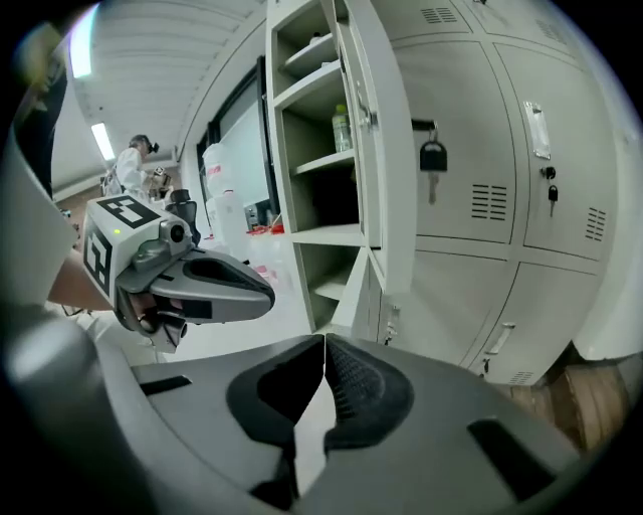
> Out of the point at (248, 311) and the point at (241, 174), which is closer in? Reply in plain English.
Measured from the camera, the closer of the point at (248, 311) and the point at (241, 174) is the point at (248, 311).
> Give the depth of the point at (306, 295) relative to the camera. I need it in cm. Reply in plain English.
The estimated depth of the point at (306, 295) from the camera is 58.9 centimetres.
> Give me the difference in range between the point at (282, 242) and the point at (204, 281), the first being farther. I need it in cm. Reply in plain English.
In this image, the point at (282, 242) is behind the point at (204, 281) by roughly 77.2 centimetres.
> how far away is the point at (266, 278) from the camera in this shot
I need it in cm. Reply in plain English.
The depth of the point at (266, 278) is 107.9 centimetres.
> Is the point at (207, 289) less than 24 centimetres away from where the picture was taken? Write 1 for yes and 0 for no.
1
